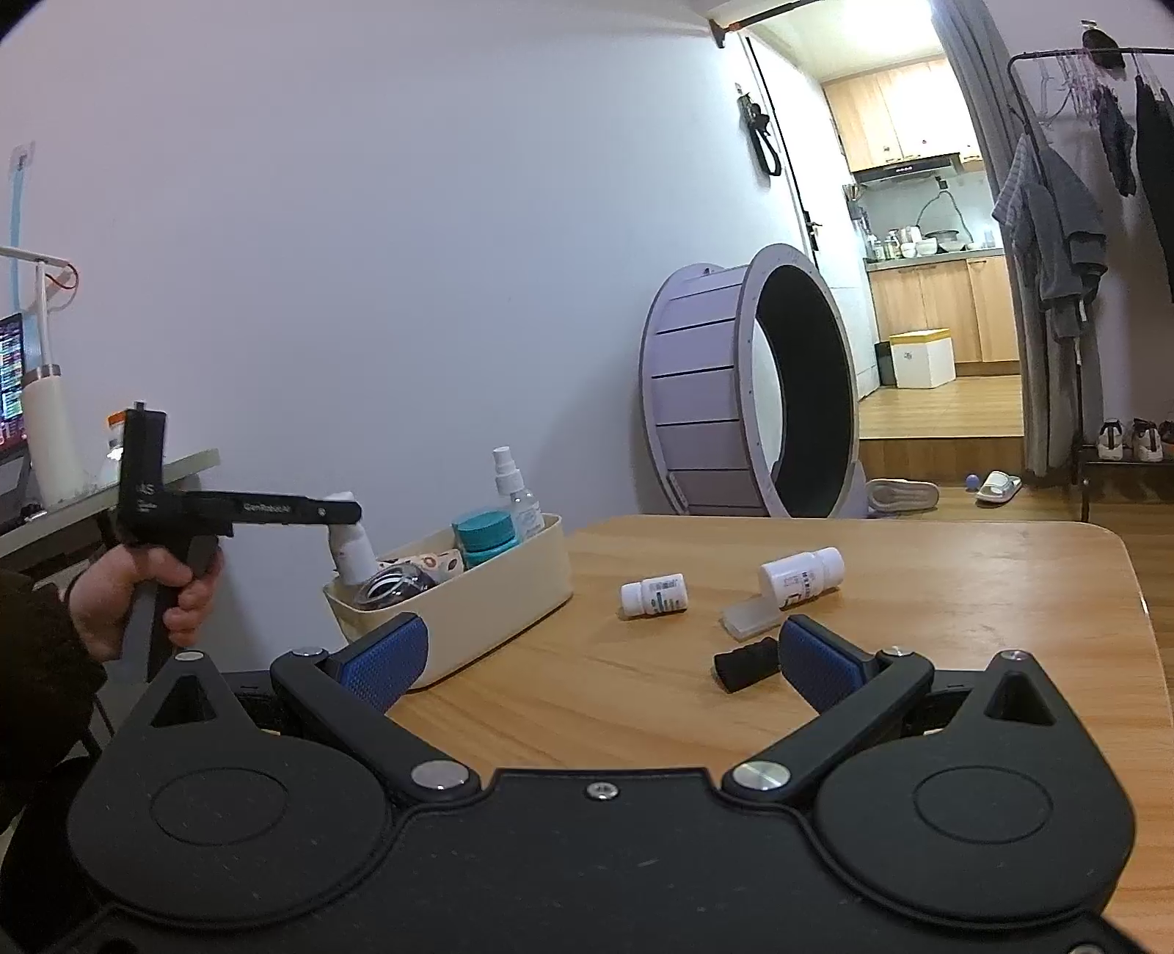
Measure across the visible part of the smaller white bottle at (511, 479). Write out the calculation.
Physical size ≈ 7.9 cm
Opposite edges: (498, 447), (534, 535)
Size in pixels = √((534 − 498)² + (535 − 447)²) = 95 px
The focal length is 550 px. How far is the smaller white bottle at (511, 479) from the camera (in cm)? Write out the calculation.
Distance = focal length × physical size ÷ size in pixels = 550 × 7.9 ÷ 95 = 45.7 cm
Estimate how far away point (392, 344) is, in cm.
97.3
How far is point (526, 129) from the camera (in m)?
1.162
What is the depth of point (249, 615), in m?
0.784
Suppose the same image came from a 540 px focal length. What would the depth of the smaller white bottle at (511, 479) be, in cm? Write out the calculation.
Distance = focal length × physical size ÷ size in pixels = 540 × 7.9 ÷ 95 = 44.9 cm
